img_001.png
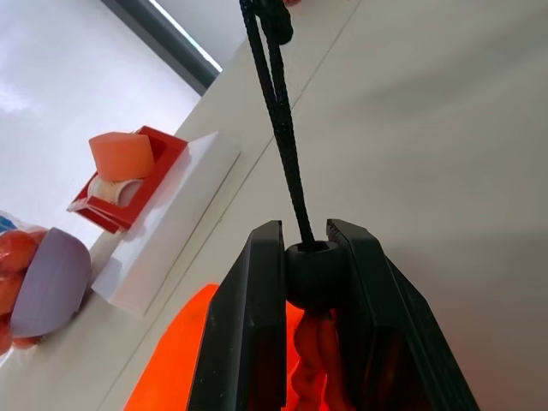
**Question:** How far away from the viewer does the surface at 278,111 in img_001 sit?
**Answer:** 7.9 centimetres

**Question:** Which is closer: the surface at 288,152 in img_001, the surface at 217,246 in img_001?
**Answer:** the surface at 288,152 in img_001

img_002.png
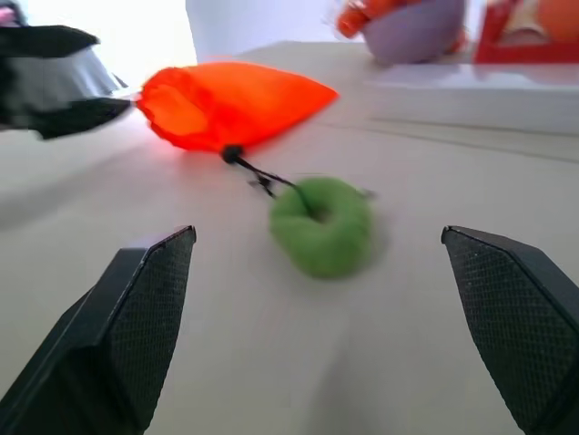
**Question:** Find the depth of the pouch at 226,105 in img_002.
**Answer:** 32.6 centimetres

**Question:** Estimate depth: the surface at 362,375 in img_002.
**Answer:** 13.0 centimetres

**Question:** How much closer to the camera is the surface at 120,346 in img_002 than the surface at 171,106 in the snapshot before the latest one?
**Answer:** 92.4 centimetres

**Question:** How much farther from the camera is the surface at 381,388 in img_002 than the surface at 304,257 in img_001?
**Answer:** 4.5 centimetres

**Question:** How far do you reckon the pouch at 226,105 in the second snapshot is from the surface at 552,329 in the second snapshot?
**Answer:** 30.9 centimetres

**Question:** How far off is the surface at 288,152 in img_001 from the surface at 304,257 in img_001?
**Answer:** 2.6 centimetres

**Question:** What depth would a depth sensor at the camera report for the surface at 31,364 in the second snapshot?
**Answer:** 5.4 centimetres

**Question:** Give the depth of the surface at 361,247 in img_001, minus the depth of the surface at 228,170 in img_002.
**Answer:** -21.6 centimetres

